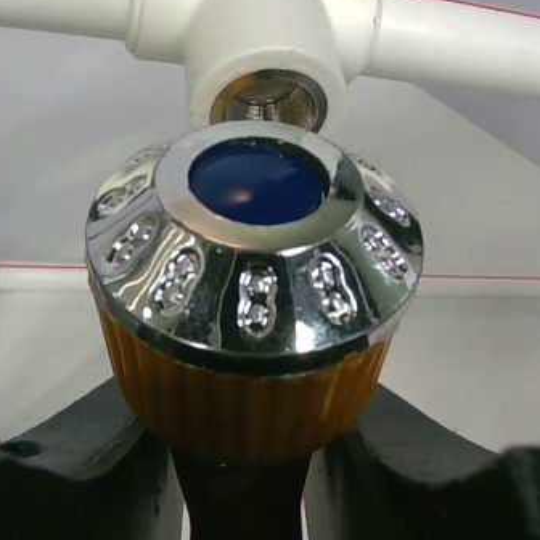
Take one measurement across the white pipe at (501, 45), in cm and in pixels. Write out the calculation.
True size ~ 2.4 cm
Opposite edges: (493, 89), (508, 10)
Size in pixels = sqrt((508 - 493)**2 + (89 - 10)**2) = 80 px
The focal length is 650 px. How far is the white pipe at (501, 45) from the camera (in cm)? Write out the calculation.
Depth = focal length * true size / size in pixels = 650 * 2.4 / 80 = 19.5 cm
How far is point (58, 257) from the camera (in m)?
0.565
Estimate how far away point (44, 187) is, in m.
0.616
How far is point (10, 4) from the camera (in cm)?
17.7
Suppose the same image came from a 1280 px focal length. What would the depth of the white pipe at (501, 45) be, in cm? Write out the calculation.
Depth = focal length * true size / size in pixels = 1280 * 2.4 / 80 = 38.4 cm
